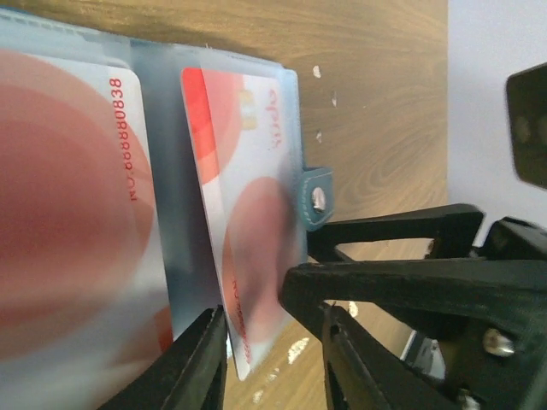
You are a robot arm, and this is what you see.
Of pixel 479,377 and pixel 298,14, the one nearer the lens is pixel 479,377.
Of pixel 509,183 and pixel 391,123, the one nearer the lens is pixel 391,123.
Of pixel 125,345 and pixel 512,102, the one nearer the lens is pixel 125,345.
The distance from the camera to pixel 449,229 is 15 cm.
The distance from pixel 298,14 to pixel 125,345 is 15 cm.
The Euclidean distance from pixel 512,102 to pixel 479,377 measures 10 cm.
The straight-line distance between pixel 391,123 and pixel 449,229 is 14 cm.
